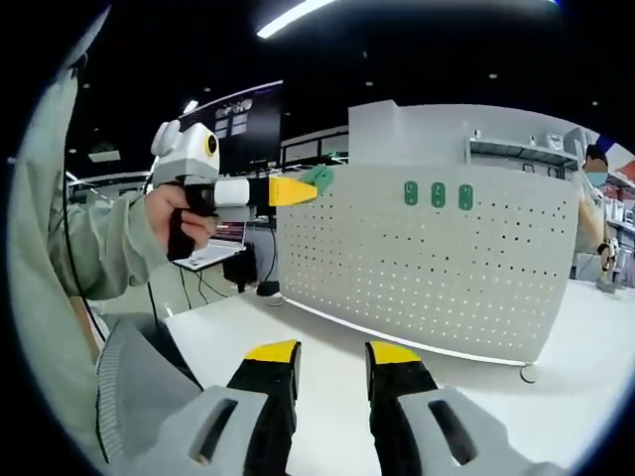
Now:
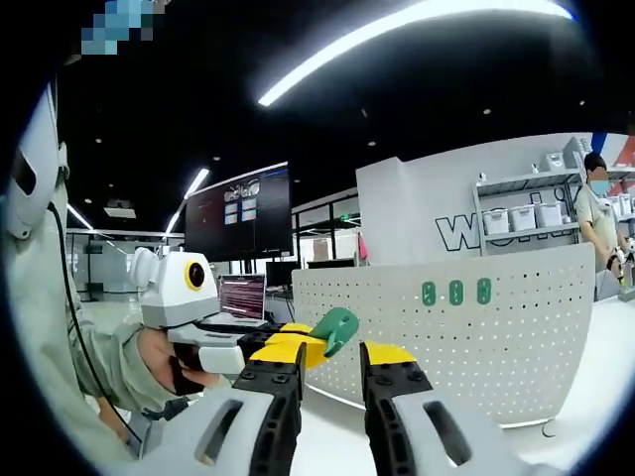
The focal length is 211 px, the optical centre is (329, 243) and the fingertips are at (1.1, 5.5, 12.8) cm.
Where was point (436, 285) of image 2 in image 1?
[418, 185]
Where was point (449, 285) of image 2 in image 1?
[432, 186]
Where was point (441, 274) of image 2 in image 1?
[423, 175]
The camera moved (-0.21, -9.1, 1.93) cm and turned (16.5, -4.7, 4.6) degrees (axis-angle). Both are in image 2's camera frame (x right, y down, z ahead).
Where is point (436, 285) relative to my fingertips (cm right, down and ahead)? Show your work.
Same point in image 1: (418, 185)
Lens distortion: too large to triangulate
Depth: about 33.0 cm
Right of the camera: about 18.5 cm
Down from the camera: about 7.2 cm
Offset = (right, down, depth) - fingertips = (18.5, 7.2, 33.0) - (1.1, 5.5, 12.8) = (17.4, 1.7, 20.2) cm
Between the fingers? no
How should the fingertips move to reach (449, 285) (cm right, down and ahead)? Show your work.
Same point in image 1: (432, 186)
Lens distortion: too large to triangulate
Depth: about 31.3 cm
Right of the camera: about 20.5 cm
Down from the camera: about 7.1 cm
Offset = (right, down, depth) - fingertips = (20.5, 7.1, 31.3) - (1.1, 5.5, 12.8) = (19.4, 1.6, 18.5) cm
Between the fingers? no
